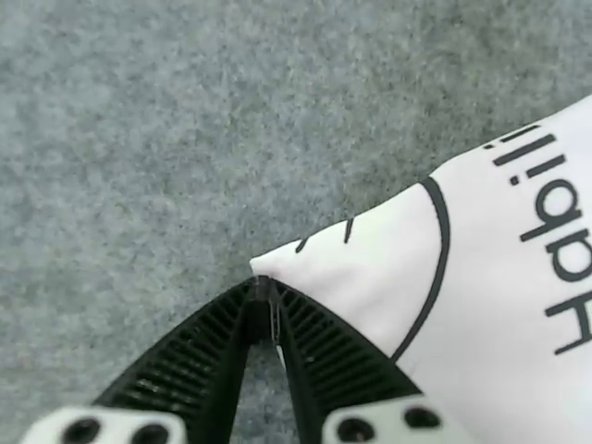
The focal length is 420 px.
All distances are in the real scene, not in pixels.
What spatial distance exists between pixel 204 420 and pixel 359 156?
0.08m

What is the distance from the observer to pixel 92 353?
117 mm

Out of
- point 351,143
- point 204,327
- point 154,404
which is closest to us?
point 154,404

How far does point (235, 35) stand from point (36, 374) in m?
0.11

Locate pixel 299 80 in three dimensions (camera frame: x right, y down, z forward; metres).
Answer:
(0.004, -0.040, 0.120)

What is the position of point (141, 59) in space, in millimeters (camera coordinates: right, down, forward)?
(-39, -43, 115)

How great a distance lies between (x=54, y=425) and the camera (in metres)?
0.07

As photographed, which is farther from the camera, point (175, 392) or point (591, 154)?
point (591, 154)

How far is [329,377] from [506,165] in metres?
0.07

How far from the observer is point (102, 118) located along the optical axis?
11.5 cm

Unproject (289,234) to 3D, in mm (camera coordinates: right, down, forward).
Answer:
(1, 4, 122)

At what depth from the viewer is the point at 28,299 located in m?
0.11

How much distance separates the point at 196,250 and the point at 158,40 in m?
0.06

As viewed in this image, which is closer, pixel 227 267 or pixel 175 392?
pixel 175 392

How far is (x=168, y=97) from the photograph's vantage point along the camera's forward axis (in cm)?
11.6

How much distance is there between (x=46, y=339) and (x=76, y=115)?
61 millimetres

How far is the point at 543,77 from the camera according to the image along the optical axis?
13.0 centimetres

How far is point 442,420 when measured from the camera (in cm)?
7.4

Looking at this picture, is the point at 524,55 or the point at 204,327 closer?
the point at 204,327

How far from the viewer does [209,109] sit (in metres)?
0.12

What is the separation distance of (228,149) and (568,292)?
10.1 cm

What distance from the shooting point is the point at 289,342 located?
98 mm

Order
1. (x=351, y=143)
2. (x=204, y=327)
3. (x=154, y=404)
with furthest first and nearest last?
(x=351, y=143)
(x=204, y=327)
(x=154, y=404)
